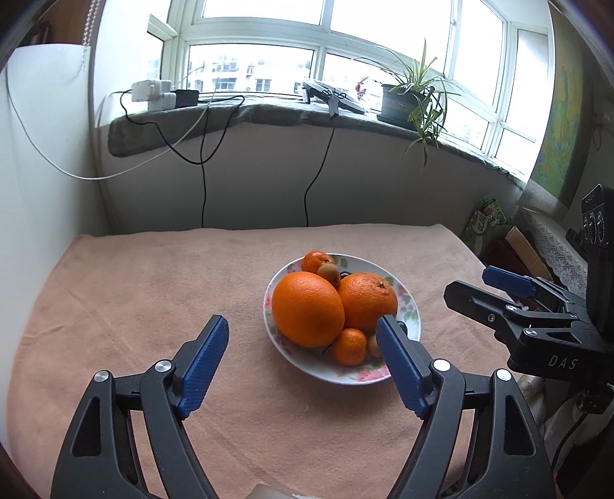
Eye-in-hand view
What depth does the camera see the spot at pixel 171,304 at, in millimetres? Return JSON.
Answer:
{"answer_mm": 250}
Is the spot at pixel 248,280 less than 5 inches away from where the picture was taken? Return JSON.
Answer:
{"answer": false}
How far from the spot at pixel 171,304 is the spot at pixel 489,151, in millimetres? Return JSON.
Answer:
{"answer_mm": 2326}
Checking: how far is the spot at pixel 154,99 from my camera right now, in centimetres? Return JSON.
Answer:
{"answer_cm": 33.9}
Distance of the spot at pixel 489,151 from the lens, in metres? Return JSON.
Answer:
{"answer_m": 1.409}
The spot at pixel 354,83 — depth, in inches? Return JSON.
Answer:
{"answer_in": 40.1}
